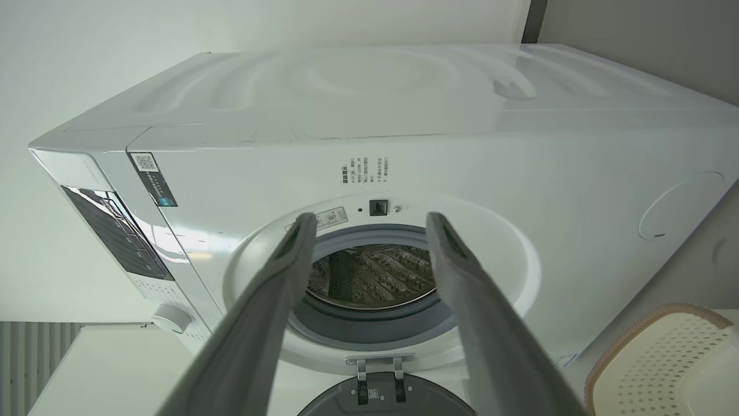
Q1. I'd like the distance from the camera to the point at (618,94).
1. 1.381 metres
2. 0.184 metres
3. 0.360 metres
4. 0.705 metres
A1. 3. 0.360 metres

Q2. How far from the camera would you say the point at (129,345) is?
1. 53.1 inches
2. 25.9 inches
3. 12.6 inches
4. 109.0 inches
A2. 1. 53.1 inches

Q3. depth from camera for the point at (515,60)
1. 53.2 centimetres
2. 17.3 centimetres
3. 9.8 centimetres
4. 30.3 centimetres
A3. 1. 53.2 centimetres

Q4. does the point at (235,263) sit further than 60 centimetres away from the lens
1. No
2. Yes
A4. 1. No

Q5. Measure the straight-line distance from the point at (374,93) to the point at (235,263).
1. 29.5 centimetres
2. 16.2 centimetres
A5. 1. 29.5 centimetres

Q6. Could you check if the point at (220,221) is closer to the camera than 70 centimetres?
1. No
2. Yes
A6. 2. Yes

